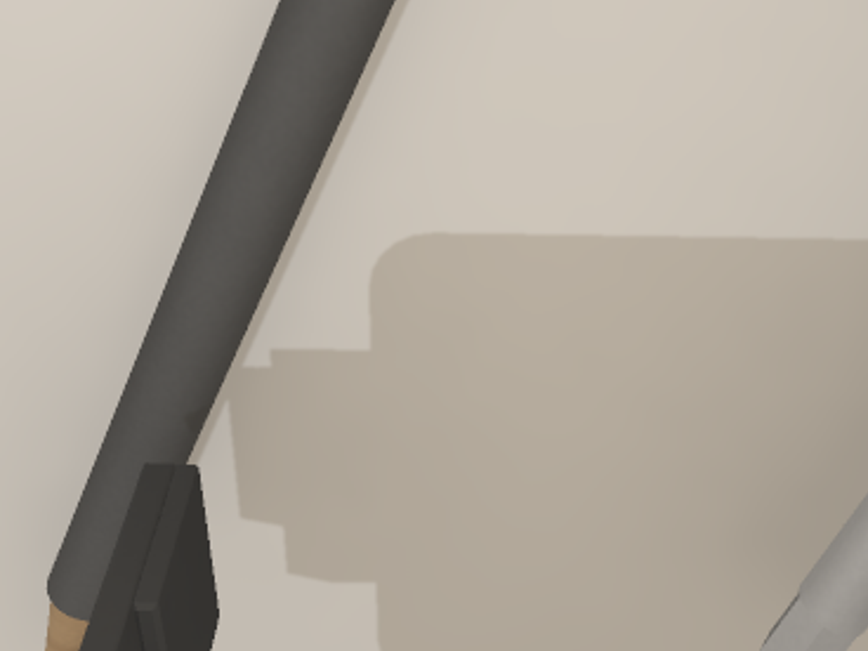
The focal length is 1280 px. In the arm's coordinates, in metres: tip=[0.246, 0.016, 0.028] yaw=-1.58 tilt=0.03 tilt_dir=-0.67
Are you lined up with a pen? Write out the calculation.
Pen: pixel (277, 137)
Where the gripper would land: (564, 445)
Error right in the image ≈ -0.028 m
Error up in the image ≈ 0.042 m
Image right, in the arm's axes = (cos(yaw), sin(yaw)) = (cos(-1.58), sin(-1.58)) = (-0.009, -1.000)
Image up, in the arm's axes = (-sin(yaw), cos(yaw)) = (1.000, -0.009)
Move = error right × image right + error up × image up = -0.028 × (-0.009, -1.000) + 0.042 × (1.000, -0.009) = (0.042, 0.028) m
Goal = tip + move = (0.246, 0.016) + (0.042, 0.028) = (0.288, 0.044) m
Length of the move = √(0.042² + 0.028²) = 0.050 m
Lined up (within 0.02 m)? 0.050 ≥ 0.02, so no
